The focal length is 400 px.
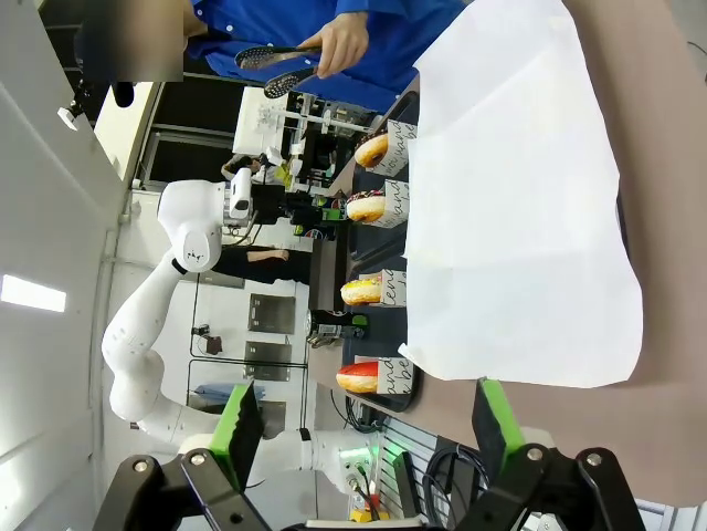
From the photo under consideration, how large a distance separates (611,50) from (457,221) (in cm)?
24.3

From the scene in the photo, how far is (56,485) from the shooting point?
6.854ft

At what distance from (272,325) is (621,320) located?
10.984 feet

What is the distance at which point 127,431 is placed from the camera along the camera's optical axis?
3.018 meters

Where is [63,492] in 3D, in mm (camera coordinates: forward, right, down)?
(2176, -2141, 1616)

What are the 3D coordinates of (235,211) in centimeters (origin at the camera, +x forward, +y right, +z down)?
(61.4, -17.6, -10.4)

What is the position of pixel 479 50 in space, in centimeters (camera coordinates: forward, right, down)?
(39.5, 15.2, -26.0)

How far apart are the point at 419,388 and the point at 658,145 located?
0.425m

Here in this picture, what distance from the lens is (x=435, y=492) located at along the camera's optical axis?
685 mm

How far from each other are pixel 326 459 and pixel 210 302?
8.411 feet

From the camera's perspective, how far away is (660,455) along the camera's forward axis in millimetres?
195

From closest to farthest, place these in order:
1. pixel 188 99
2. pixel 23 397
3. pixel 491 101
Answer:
pixel 491 101 < pixel 23 397 < pixel 188 99

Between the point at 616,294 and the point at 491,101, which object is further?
the point at 491,101

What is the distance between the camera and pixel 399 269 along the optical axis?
642 millimetres

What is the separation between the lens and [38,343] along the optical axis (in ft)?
6.377

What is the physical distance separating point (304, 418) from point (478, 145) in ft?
11.161

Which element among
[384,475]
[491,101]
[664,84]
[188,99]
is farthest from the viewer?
[188,99]

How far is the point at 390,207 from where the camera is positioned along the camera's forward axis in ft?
1.950

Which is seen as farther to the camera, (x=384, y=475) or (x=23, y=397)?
(x=23, y=397)

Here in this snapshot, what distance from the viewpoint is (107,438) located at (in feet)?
9.724

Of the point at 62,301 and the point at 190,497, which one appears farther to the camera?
the point at 62,301

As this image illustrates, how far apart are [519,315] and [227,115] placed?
11.853 ft

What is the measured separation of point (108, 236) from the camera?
2830mm
